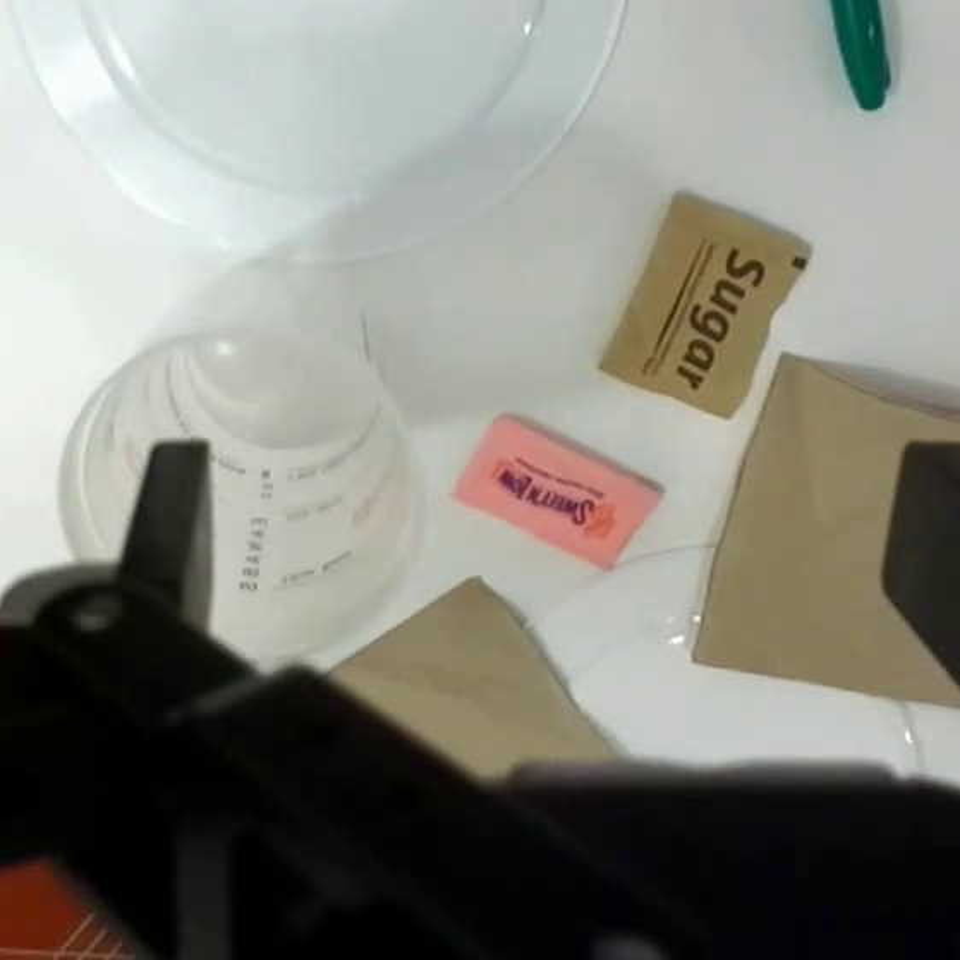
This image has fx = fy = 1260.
**Question:** Which of the two gets the larger horizontal pixel coordinate, the pink sweetener packet near 558,490 or the brown packet near 711,304?
**Answer:** the brown packet

**Question:** With the origin at the pink sweetener packet near 558,490 and x increasing to the left in the image, is the brown packet near 711,304's x coordinate positive or negative?
**Answer:** negative

